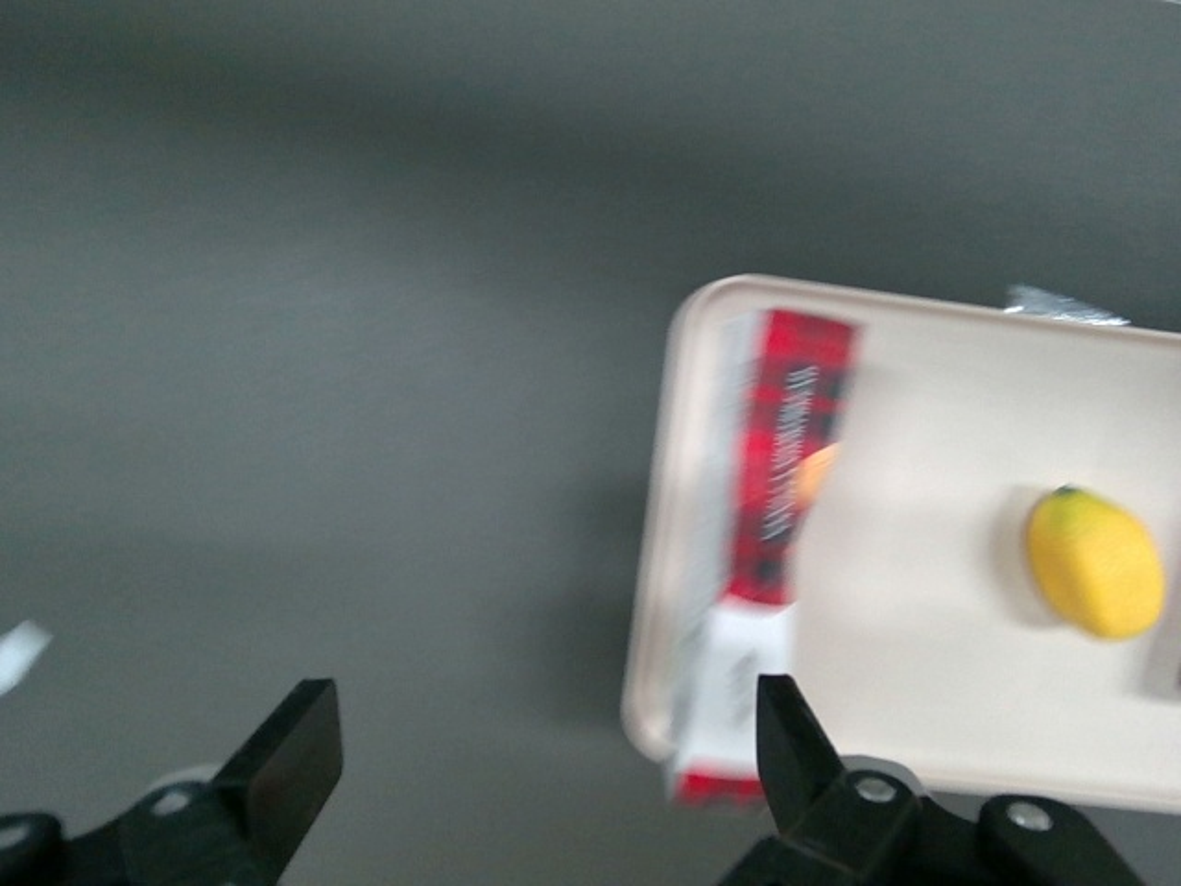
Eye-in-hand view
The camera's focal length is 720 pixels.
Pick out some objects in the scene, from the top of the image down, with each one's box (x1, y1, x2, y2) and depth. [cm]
- white tray: [624, 277, 1181, 810], 40.3 cm
- red plaid snack package: [668, 310, 856, 803], 28.4 cm
- yellow mango: [1026, 485, 1164, 639], 36.7 cm

